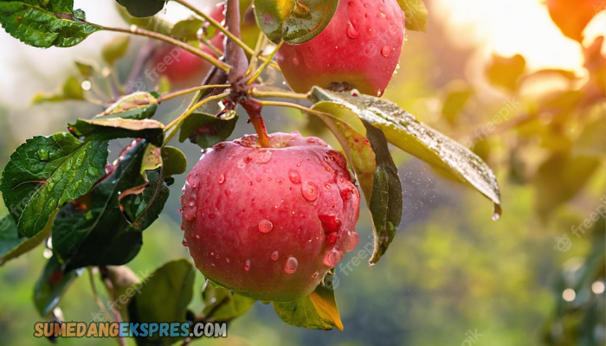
1. Confirm or deny: the ripe apple at (x=269, y=214) is wider than 30 mm. Return JSON.
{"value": true}
2. Estimate the actual length of the green leaf at (x=420, y=141). [mm] No need to be exact. Return JSON.
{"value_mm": 88}
3. How far is it from the green leaf at (x=420, y=141) over to the ripe apple at (x=269, y=214)? [mm] No need to be exact. Return JSON.
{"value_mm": 68}
4. What's the range from the camera to the green leaf at (x=420, y=141)? [mm] No need to be exact. Return JSON.
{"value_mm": 289}
